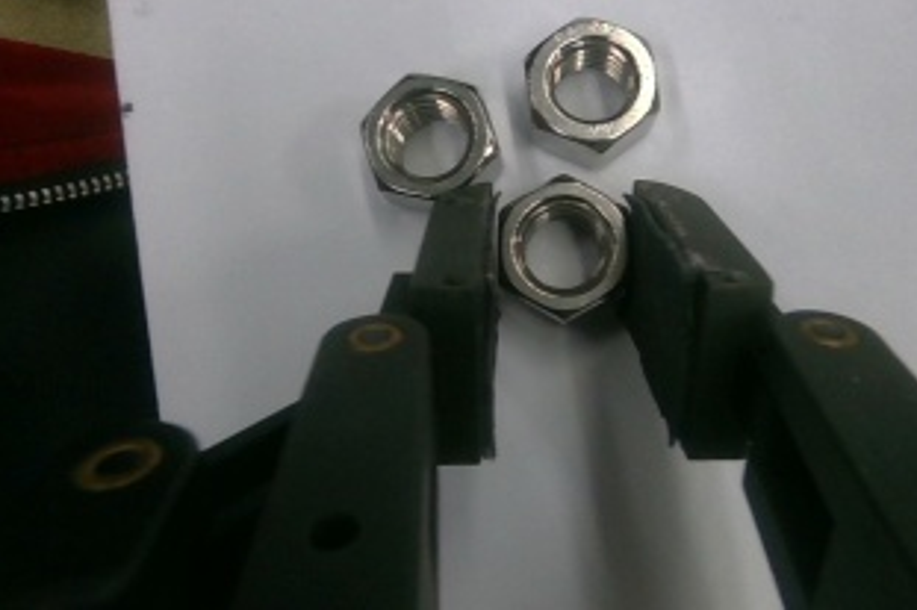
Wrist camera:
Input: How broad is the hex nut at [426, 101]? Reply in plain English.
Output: My estimate is 0.020 meters.
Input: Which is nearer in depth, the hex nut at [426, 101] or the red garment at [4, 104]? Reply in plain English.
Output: It looks like the hex nut is nearer.
